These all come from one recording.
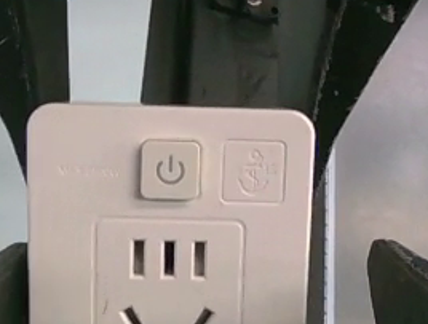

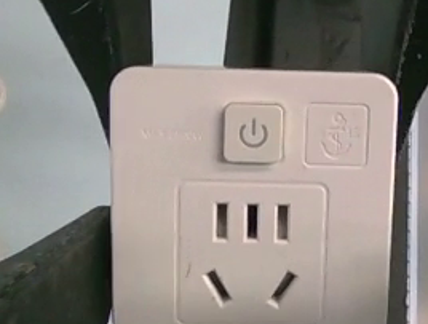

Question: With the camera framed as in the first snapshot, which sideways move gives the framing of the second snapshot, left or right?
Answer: left

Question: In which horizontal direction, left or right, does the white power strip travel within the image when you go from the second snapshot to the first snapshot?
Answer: left

